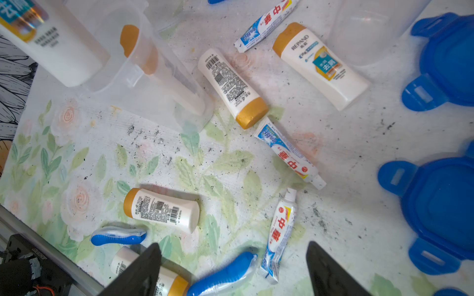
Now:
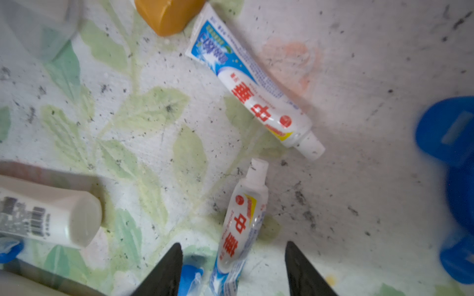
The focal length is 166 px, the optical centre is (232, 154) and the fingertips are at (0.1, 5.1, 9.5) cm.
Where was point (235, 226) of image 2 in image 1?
[278, 225]
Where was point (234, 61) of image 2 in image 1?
[279, 141]
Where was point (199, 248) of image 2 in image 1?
[254, 241]
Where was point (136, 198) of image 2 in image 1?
[219, 208]
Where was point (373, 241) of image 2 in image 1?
[364, 242]
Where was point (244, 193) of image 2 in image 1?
[284, 205]
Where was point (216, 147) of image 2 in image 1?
[267, 181]
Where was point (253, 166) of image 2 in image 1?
[288, 191]
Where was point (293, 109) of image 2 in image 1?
[308, 163]
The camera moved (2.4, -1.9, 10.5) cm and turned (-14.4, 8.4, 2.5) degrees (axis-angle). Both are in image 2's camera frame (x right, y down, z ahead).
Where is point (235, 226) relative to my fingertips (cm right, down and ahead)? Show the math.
Match in image 1: (278, 225)
Lens distortion: small, but non-square pixels can throw off triangulation
Depth ≈ 10.6 cm
Right of the camera ≈ 0.2 cm
Down from the camera ≈ 4.3 cm
From the fingertips = (right, down, depth) - fingertips = (0.2, 4.3, 10.6) - (0.1, 5.1, 9.5) = (0.1, -0.8, 1.1) cm
Would the fingertips close on that exact spot? maybe
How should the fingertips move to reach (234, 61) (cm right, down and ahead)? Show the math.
Match in image 1: (279, 141)
Lens distortion: small, but non-square pixels can throw off triangulation
Depth ≈ 9.0 cm
Right of the camera ≈ 0.1 cm
Down from the camera ≈ -4.7 cm
From the fingertips = (right, down, depth) - fingertips = (0.1, -4.7, 9.0) - (0.1, 5.1, 9.5) = (0.0, -9.8, -0.5) cm
Would the fingertips close on that exact spot? no
